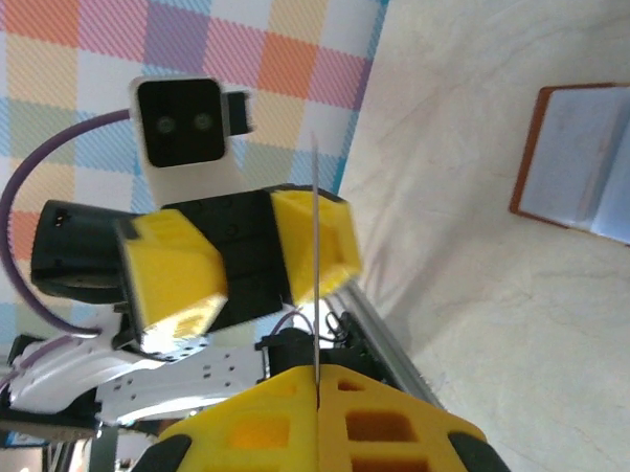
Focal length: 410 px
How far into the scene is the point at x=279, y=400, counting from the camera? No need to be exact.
7 centimetres.
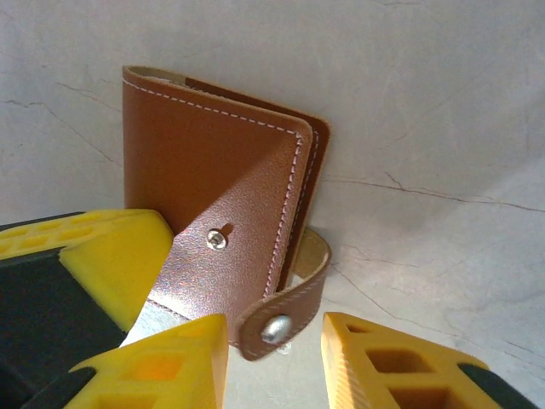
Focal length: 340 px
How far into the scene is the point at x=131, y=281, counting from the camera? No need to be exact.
11 centimetres.
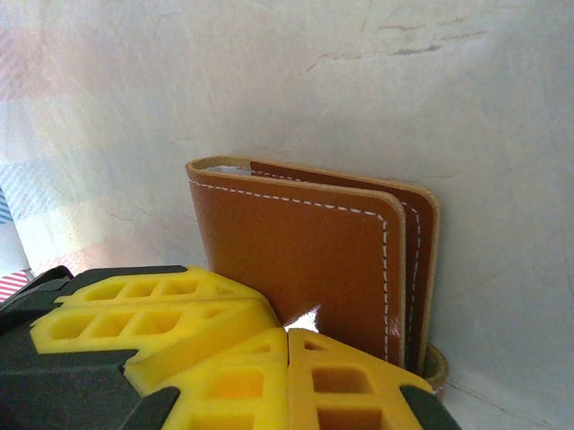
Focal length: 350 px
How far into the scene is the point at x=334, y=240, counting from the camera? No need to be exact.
8 centimetres.
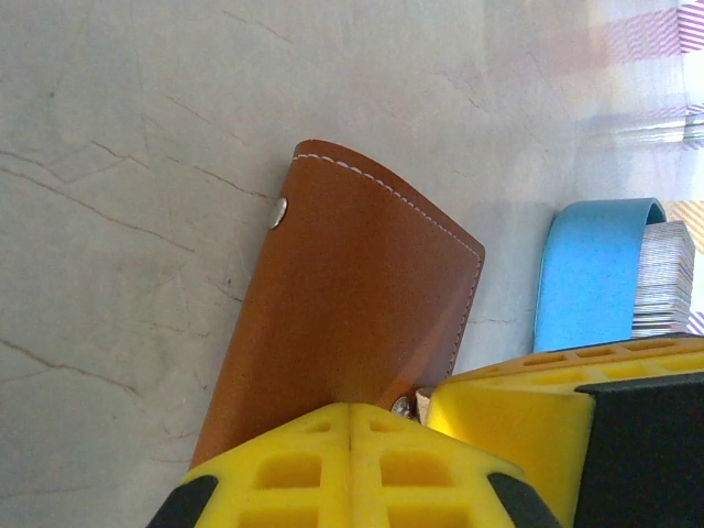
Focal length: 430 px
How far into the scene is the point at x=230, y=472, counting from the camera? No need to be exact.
6 centimetres.
